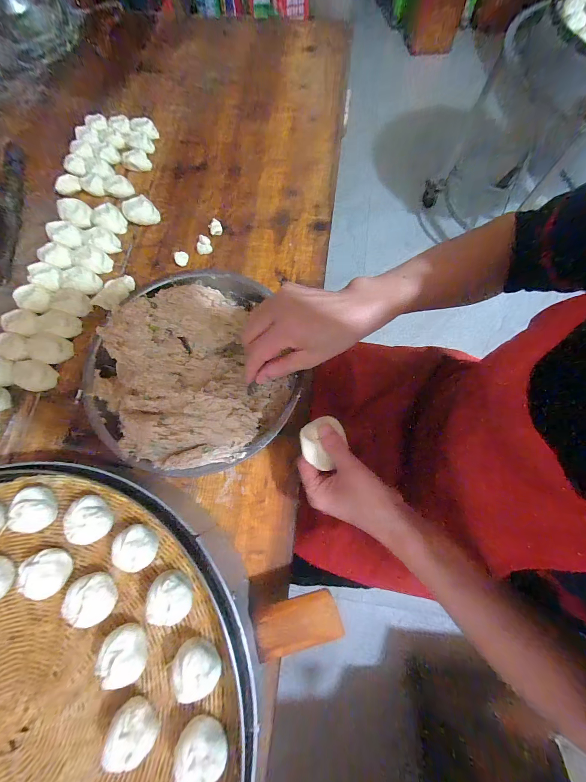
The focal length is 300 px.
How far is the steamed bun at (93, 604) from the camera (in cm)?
28.7
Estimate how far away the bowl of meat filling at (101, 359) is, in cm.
37.2
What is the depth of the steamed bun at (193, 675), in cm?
26.8
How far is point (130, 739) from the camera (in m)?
0.24
